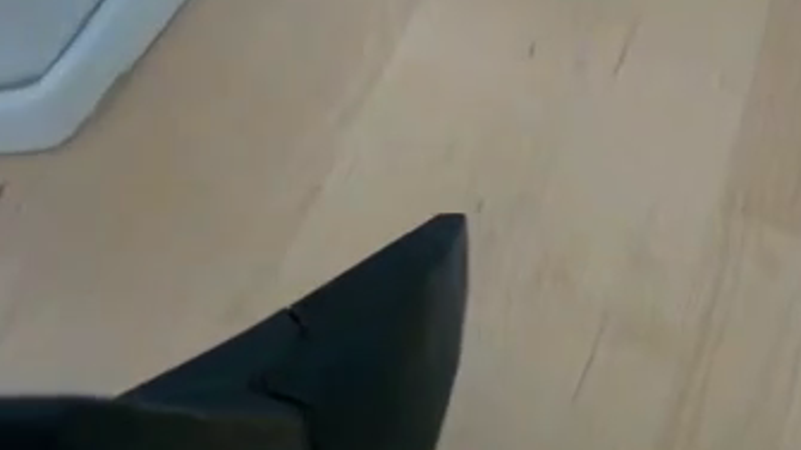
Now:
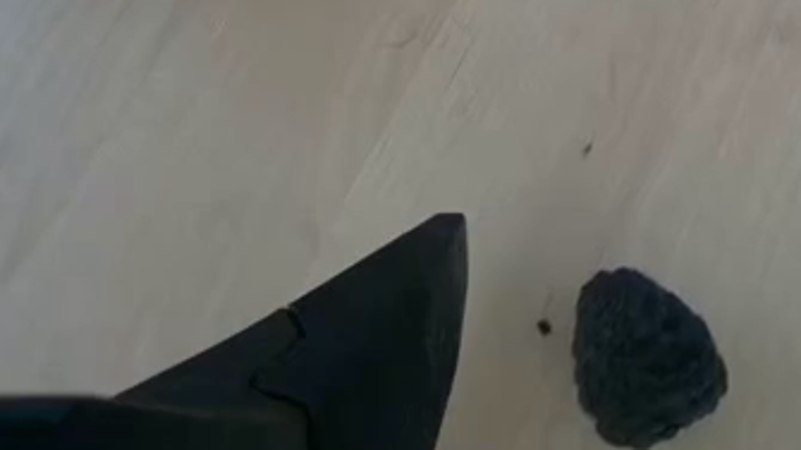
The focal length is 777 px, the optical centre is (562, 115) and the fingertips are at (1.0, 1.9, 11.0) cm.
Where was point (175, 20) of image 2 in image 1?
[15, 308]
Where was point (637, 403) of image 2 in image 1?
out of view
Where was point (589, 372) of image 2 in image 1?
out of view
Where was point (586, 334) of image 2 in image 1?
out of view
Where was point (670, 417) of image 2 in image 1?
out of view
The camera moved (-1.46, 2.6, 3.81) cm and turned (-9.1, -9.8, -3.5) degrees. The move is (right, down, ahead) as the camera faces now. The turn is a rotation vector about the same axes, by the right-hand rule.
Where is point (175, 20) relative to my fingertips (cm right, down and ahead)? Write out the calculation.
In image 1: (15, 308)
Lens distortion: small
Corrected for the turn = (15, 308) rotated by (9.1, 9.8, 3.5) degrees = (197, 143)
Parallax in y = 143 - 20 = 123 px
Pixels from centre = 143 - 115 = 28 px
Depth = (focal length * move down - pixels from centre * move ahead) / parallax = (777 * 2.6 - 28 * 3.81) / 123 = (2020.2 - 106.68) / 123 = 1913.52 / 123 = 15.6 cm
Right of the camera = (x - centre x) * depth / focal length = (175 - 562) * 15.6 / 777 = -7.8 cm
Down from the camera = (y - centre y) * depth / focal length = (20 - 115) * 15.6 / 777 = -1.9 cm
Offset = (right, down, depth) - fingertips = (-7.8, -1.9, 15.6) - (1.0, 1.9, 11.0) = (-8.8, -3.8, 4.6) cm
Between the fingers? no
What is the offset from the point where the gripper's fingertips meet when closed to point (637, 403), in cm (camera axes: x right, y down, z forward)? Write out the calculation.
In image 1: out of view, so can't triangulate
Depth by eye ~ 12.2 cm
Right of the camera = (x - centre x) * depth / focal length = (637 - 562) * 12.2 / 777 = 1.2 cm
Down from the camera = (y - centre y) * depth / focal length = (403 - 115) * 12.2 / 777 = 4.5 cm
Offset = (right, down, depth) - fingertips = (1.2, 4.5, 12.2) - (1.0, 1.9, 11.0) = (0.2, 2.6, 1.2) cm
Between the fingers? no
